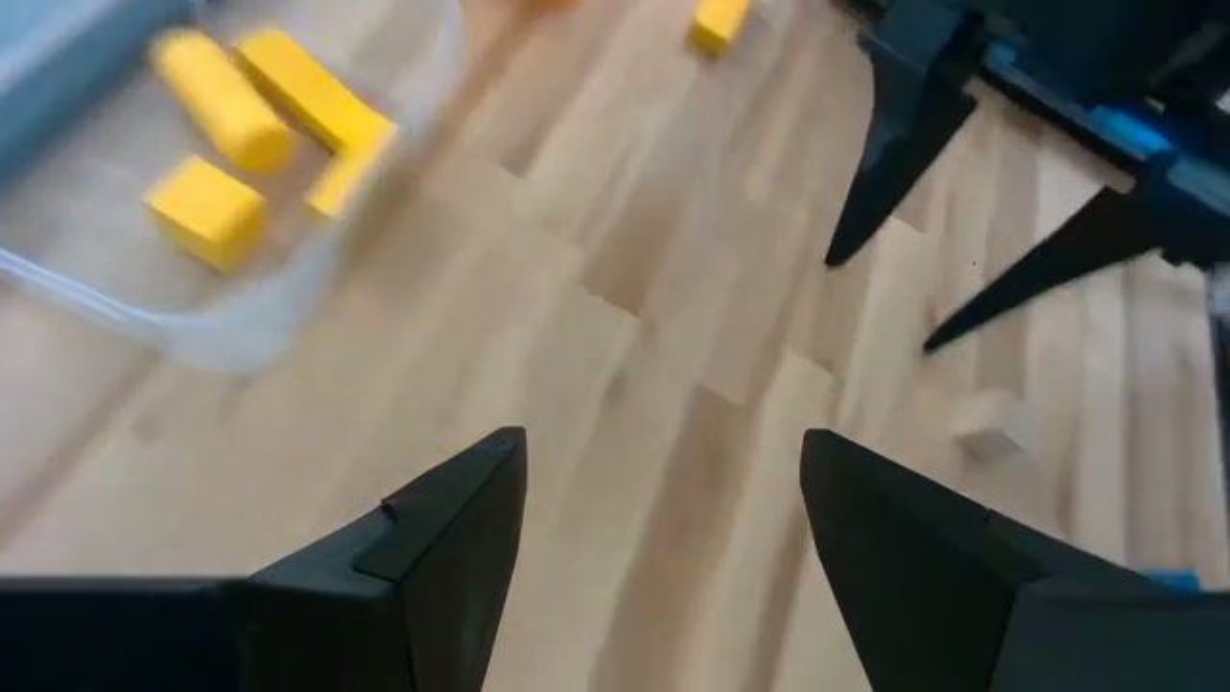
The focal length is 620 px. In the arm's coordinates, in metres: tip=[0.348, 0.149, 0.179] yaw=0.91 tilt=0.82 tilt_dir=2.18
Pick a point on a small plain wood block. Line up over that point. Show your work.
Small plain wood block: at (994, 441)
Spot straight below the gripper: (515, 563)
Offset right in the picture: about 0.276 m
Offset up in the picture: about 0.074 m
Picture right, in the arm's axes = (cos(yaw), sin(yaw)) = (cos(0.91), sin(0.91)) = (0.614, 0.790)
Picture up, in the arm's axes = (-sin(yaw), cos(yaw)) = (-0.790, 0.614)
Move = offset right * picture right + offset up * picture up = 0.276 * (0.614, 0.790) + 0.074 * (-0.790, 0.614) = (0.111, 0.263) m
Goal = tip + move = (0.348, 0.149) + (0.111, 0.263) = (0.459, 0.412) m
Length of the move = sqrt(0.111^2 + 0.263^2) = 0.285 m
Lined up before moving (within 0.02 m)? 0.285 >= 0.02, so no
